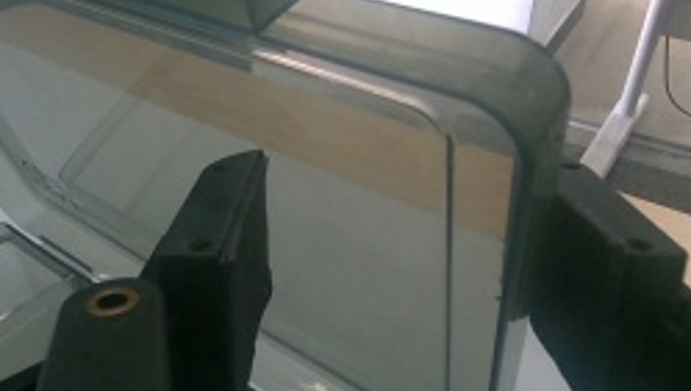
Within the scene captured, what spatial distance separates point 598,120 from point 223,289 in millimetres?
1740

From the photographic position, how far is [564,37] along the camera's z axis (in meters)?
2.097

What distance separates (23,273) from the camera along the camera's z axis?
0.772 feet

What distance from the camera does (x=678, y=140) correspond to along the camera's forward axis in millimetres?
1596

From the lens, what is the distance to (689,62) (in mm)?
1955

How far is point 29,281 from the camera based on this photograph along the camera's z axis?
0.236 meters

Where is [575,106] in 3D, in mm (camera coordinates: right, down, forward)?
(653, -253, 1712)

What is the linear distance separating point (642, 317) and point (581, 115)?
173.2 centimetres

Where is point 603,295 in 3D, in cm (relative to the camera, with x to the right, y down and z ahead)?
(3.3, 1.3, 7.7)

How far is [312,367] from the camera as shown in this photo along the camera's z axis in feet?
0.594

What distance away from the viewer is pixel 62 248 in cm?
22.6

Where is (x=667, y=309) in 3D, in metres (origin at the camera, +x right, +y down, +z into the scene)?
(0.040, 0.014, 0.076)

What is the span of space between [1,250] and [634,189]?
4.723ft

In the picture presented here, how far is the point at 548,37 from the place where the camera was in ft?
6.237

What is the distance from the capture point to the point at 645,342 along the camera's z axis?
7.8 cm
